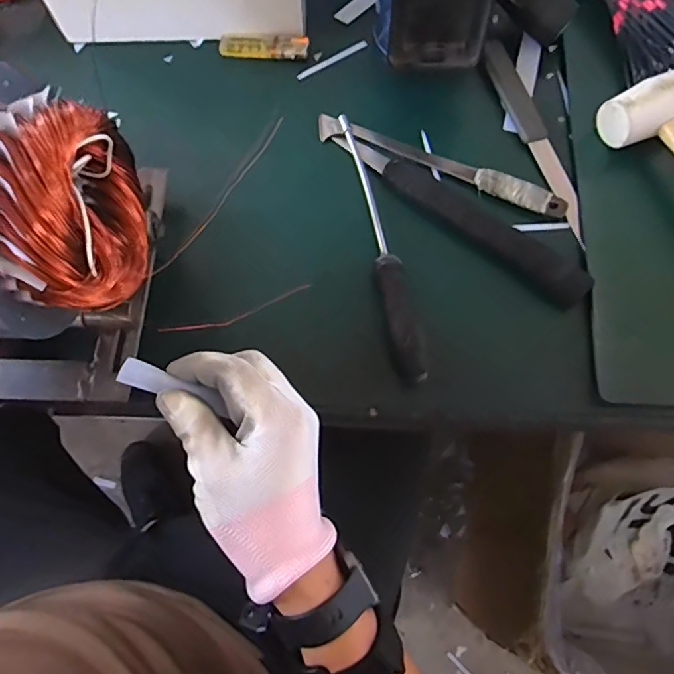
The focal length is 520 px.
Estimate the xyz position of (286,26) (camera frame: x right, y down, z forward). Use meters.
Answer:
(-0.049, -0.299, 0.499)

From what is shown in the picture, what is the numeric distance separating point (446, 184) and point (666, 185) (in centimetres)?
19.8

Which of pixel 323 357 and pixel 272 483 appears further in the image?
pixel 323 357

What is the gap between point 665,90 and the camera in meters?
0.428

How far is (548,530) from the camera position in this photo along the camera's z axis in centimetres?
63.6

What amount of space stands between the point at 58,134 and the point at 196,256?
8.10 inches

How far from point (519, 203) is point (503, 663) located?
3.124 ft

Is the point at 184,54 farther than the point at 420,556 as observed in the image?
No

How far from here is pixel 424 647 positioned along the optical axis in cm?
101.1

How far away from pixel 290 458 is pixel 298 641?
0.106 meters

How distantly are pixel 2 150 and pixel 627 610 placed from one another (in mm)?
984

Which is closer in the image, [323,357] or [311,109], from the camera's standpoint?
[323,357]

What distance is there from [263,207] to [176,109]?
130 millimetres

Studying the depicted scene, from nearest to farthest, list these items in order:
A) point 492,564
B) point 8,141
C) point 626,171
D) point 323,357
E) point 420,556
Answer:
point 8,141, point 323,357, point 626,171, point 492,564, point 420,556

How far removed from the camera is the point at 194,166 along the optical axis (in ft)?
1.529

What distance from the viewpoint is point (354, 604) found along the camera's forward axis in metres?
0.282

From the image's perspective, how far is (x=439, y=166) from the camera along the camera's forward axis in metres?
0.463

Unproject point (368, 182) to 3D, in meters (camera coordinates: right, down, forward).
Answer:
(0.027, -0.134, 0.448)

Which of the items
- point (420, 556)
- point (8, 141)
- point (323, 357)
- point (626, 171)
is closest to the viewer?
point (8, 141)

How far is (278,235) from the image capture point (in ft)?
1.526

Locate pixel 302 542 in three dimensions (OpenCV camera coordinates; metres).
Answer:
(-0.018, 0.109, 0.273)

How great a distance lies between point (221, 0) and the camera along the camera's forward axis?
0.475 m

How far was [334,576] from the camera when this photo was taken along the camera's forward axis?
0.284 m
